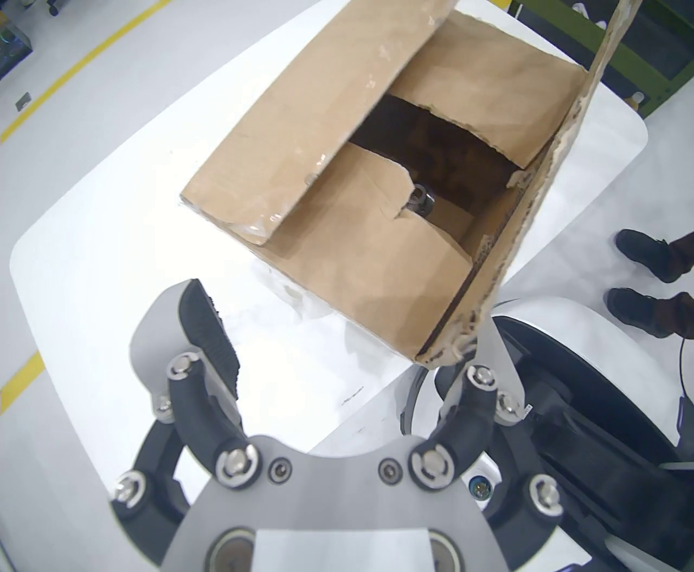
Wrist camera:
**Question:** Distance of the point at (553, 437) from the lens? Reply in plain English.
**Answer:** The point at (553, 437) sits 572 mm from the camera.

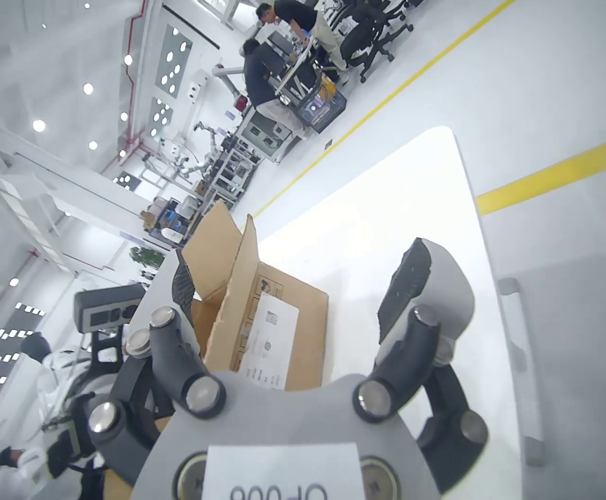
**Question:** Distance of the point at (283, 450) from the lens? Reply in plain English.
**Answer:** The point at (283, 450) sits 48 mm from the camera.

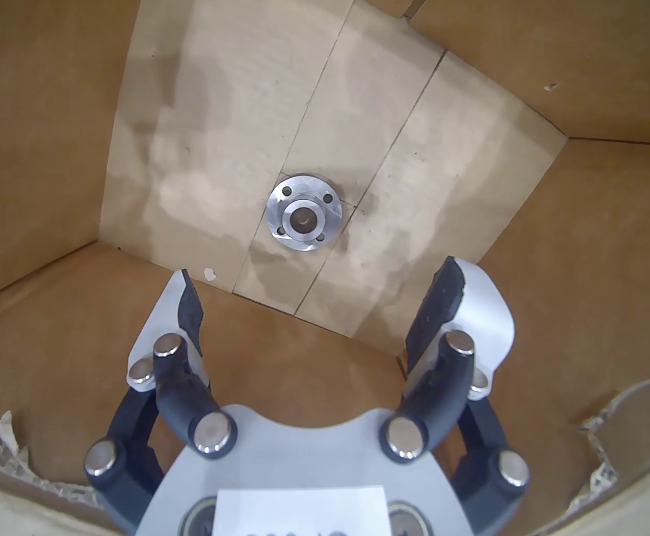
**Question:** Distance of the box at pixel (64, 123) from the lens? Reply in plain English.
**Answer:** The box at pixel (64, 123) sits 118 mm from the camera.

